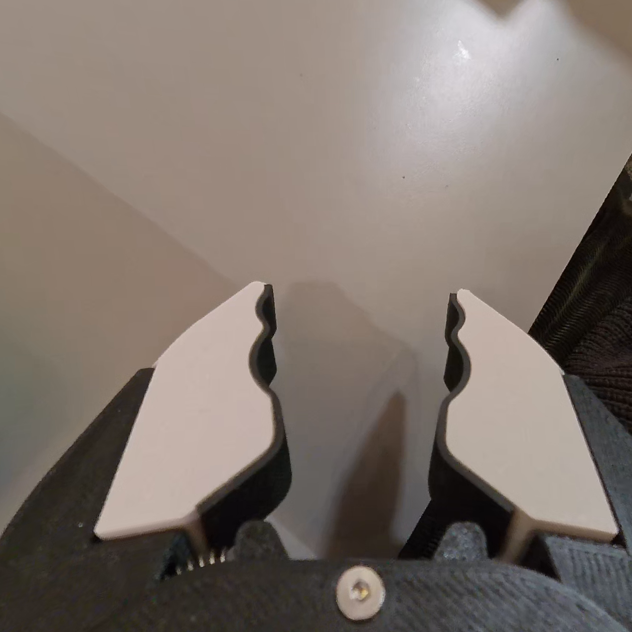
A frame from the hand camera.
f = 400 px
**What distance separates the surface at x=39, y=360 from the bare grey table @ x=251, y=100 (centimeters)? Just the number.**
13.4

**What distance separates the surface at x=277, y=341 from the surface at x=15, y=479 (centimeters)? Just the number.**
9.2

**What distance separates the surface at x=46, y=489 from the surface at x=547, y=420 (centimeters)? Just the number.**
8.9

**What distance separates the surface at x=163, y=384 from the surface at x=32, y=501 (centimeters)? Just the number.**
2.9

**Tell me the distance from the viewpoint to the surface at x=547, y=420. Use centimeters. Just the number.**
7.3

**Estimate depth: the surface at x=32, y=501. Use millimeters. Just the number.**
70

